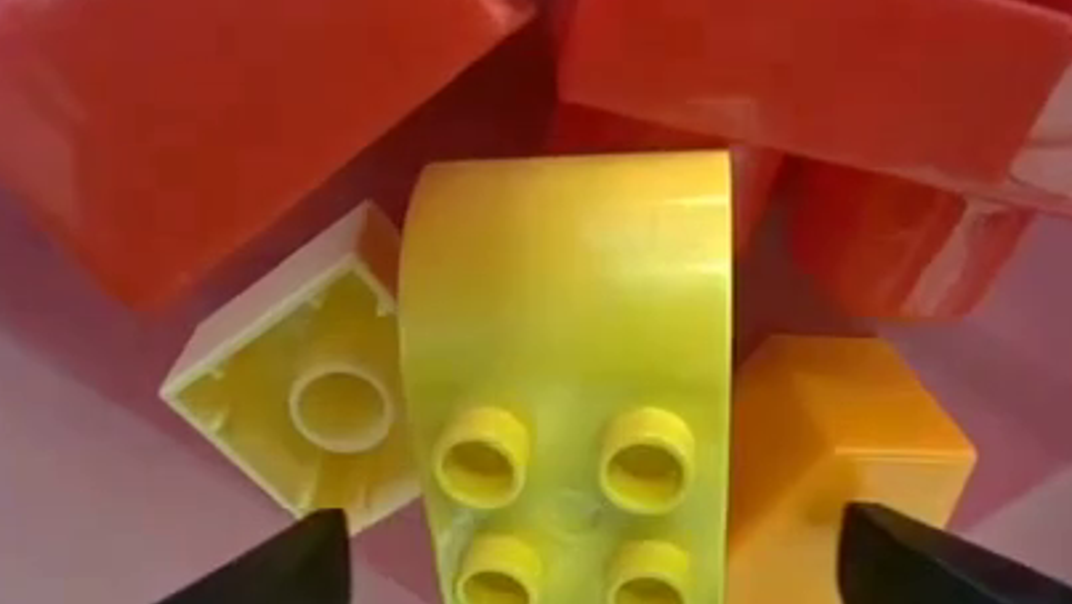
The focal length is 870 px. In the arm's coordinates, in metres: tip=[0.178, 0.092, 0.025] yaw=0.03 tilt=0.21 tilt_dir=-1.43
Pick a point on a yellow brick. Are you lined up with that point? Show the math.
Yellow brick: pixel (575, 427)
Going straight down, the gripper lands at: (616, 555)
Error right in the picture ≈ -0.007 m
Error up in the picture ≈ 0.028 m
Picture right, in the arm's axes = (cos(yaw), sin(yaw)) = (cos(0.03), sin(0.03)) = (1.000, 0.030)
Picture up, in the arm's axes = (-sin(yaw), cos(yaw)) = (-0.030, 1.000)
Move = error right · picture right + error up · picture up = -0.007 · (1.000, 0.030) + 0.028 · (-0.030, 1.000) = (-0.008, 0.028) m
New position = tip + move = (0.178, 0.092) + (-0.008, 0.028) = (0.170, 0.120) m
Distance to move = √((-0.008)² + 0.028²) = 0.029 m
Lined up (within 0.02 m)? 0.029 ≥ 0.02, so no
